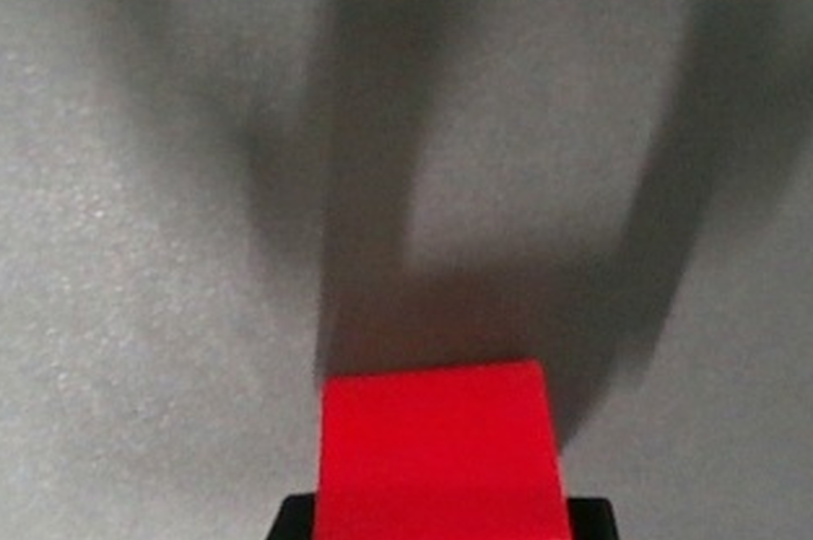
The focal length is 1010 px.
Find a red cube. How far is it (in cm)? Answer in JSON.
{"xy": [442, 536], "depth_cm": 13.5}
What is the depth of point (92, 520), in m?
0.183
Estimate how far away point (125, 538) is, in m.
0.187
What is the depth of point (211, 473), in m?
0.179
